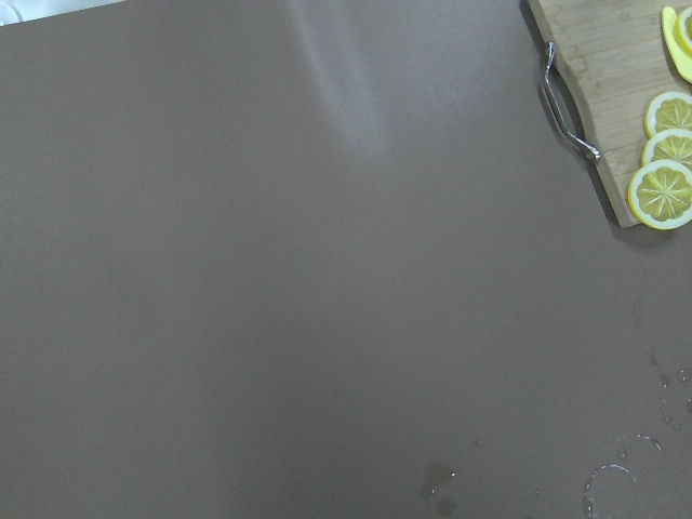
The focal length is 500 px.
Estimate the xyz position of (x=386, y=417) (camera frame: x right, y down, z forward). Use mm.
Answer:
(31, 122, 393)

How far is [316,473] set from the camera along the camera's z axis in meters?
0.384

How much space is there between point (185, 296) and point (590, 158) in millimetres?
361

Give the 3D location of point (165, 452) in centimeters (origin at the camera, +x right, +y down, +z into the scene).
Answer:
(-13.7, 14.5, 38.3)

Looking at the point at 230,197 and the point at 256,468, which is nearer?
the point at 256,468

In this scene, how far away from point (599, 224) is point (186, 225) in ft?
1.144

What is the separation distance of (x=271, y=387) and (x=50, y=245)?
0.704 ft

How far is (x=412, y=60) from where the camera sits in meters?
0.452

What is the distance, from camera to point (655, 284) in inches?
16.60

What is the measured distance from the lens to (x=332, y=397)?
395 millimetres

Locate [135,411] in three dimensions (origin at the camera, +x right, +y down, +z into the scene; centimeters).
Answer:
(-16.2, 11.5, 38.7)

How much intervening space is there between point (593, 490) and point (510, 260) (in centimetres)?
19.0

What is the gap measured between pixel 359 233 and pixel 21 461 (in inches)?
12.34

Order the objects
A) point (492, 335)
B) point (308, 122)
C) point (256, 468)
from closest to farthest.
point (256, 468), point (492, 335), point (308, 122)

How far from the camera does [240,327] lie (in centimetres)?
40.2

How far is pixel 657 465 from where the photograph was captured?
0.394 meters

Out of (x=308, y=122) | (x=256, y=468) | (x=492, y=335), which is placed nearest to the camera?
(x=256, y=468)

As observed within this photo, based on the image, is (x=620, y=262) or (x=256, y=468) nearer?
(x=256, y=468)

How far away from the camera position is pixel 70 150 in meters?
0.425

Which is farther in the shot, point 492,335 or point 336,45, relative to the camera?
point 336,45

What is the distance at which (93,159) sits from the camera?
424 millimetres

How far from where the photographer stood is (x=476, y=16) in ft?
1.518

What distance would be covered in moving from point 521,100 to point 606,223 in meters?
0.131
